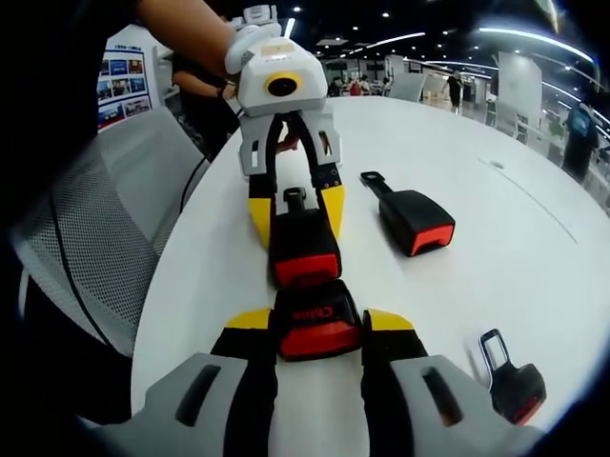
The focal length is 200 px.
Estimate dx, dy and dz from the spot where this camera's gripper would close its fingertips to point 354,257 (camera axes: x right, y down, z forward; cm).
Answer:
(3.3, -3.4, 4.6)

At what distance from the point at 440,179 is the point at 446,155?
0.137 meters

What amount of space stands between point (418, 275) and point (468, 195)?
0.591 feet

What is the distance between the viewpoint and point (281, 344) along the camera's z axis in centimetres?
9.6

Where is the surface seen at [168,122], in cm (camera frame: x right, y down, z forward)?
(-32.3, -23.3, 32.9)

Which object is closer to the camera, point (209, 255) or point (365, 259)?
point (365, 259)

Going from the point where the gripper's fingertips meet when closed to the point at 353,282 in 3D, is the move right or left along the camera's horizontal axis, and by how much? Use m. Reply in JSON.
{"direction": "right", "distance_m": 0.029}

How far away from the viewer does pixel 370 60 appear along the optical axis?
14.923 feet

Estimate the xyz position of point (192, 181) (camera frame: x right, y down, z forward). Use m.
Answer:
(-0.255, -0.094, 0.372)

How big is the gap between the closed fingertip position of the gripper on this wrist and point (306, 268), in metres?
0.034

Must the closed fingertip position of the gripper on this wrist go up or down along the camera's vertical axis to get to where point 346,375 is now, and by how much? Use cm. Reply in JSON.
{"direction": "down", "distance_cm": 3.0}

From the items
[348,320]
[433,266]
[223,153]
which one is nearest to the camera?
[348,320]

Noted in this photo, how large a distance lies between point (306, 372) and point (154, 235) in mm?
313

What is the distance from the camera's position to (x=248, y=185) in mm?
308

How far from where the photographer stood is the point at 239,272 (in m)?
0.171

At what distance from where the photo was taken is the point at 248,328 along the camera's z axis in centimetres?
8.3

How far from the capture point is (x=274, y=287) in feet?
0.513

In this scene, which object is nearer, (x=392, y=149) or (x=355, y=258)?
(x=355, y=258)

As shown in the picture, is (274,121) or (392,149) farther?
(392,149)

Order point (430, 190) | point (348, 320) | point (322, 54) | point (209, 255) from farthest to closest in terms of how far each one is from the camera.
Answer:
point (322, 54) → point (430, 190) → point (209, 255) → point (348, 320)

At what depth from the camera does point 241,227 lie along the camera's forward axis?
0.224 meters

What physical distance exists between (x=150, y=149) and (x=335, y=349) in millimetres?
438

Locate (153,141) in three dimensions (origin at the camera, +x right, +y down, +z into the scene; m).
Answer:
(-0.319, -0.170, 0.291)

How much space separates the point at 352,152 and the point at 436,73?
266.39 inches

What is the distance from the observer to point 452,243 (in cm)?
16.6

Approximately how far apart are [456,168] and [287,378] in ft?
1.303

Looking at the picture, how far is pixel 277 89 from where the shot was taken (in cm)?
12.3
